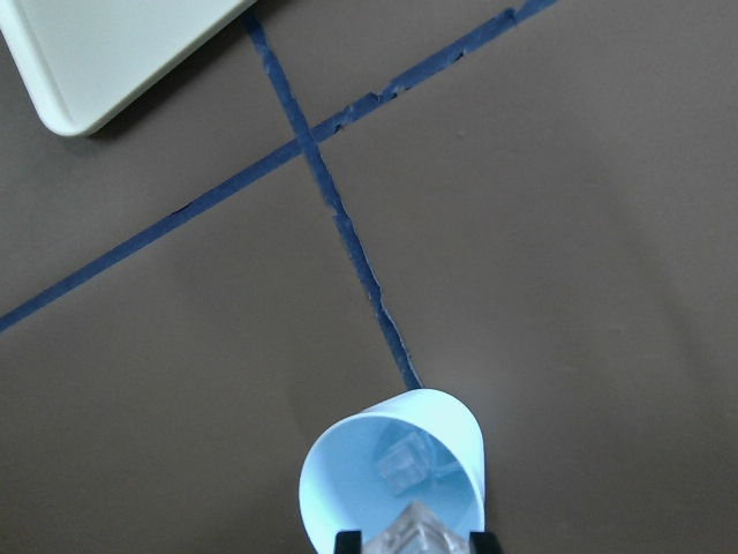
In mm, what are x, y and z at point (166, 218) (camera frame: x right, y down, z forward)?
(-131, -36, 343)

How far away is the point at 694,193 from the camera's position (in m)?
0.247

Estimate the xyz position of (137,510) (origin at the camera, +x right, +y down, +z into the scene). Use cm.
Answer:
(-15.7, 15.9, 36.0)

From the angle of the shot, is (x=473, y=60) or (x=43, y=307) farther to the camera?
(x=43, y=307)

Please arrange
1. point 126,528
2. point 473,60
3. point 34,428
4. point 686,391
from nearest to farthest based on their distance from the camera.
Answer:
point 686,391, point 473,60, point 126,528, point 34,428

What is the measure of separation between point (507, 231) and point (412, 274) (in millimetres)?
56

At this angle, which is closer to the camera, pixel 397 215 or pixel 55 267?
pixel 397 215

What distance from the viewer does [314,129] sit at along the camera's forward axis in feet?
1.009

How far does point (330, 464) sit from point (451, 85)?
198mm

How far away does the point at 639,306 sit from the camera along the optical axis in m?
0.257

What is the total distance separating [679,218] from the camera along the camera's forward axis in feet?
0.818

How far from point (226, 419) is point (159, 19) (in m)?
0.256

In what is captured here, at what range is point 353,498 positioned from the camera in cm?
25.0

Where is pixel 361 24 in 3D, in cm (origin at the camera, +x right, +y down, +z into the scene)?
(-0.5, -13.9, 29.6)

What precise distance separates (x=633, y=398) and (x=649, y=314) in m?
0.042

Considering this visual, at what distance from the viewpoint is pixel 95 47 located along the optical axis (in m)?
0.356

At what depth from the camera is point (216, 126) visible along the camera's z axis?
1.078ft

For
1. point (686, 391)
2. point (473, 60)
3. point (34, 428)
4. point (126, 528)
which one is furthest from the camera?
point (34, 428)

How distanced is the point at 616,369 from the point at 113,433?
319mm

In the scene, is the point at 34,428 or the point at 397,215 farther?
the point at 34,428

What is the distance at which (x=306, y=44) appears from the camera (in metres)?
0.307

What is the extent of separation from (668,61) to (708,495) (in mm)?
204

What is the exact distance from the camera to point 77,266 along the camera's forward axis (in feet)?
1.210
